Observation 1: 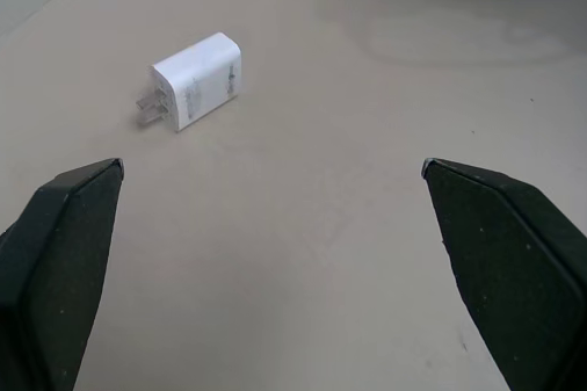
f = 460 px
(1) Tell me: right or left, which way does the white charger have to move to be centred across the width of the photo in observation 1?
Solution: right
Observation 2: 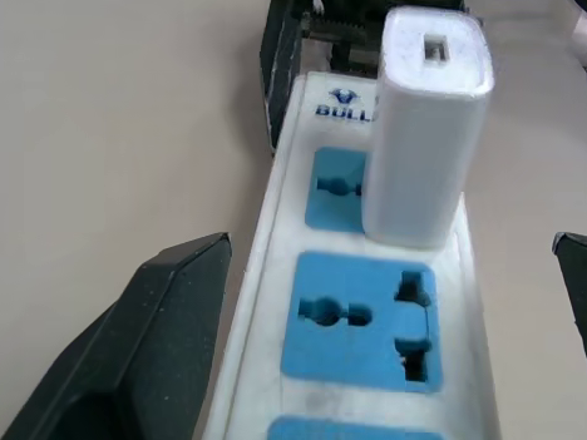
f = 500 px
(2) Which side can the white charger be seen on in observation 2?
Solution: right
